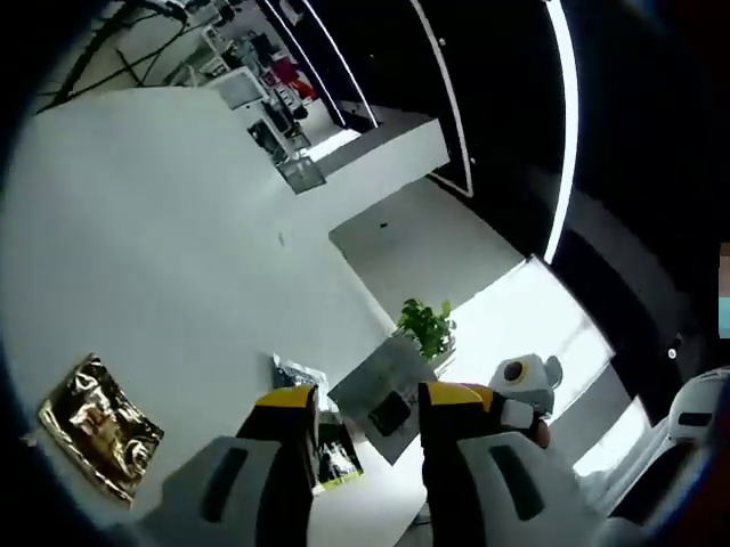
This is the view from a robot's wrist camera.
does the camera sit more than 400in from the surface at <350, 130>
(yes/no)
No
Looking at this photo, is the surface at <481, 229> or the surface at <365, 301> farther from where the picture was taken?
The surface at <481, 229>
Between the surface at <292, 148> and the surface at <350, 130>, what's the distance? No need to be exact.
129in
